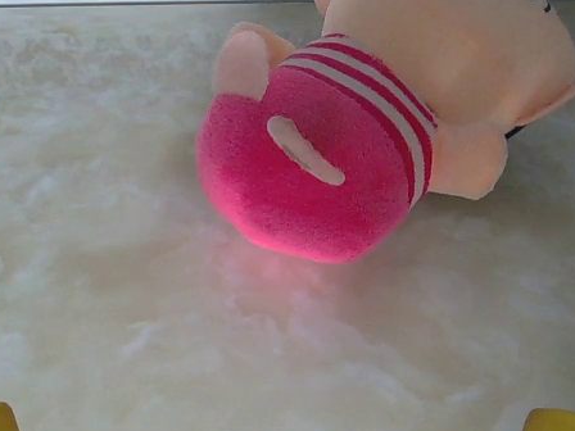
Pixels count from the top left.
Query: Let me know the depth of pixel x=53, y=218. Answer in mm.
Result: Pixel x=53, y=218 sits about 227 mm away.
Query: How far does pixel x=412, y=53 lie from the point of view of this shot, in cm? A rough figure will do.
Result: About 20 cm.
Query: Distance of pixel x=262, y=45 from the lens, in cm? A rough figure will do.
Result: Looks like 18 cm.
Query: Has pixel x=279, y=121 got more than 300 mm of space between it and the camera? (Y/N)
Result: N
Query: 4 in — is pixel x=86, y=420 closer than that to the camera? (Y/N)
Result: N
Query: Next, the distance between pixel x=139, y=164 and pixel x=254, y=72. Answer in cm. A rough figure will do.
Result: About 10 cm, straight-line.
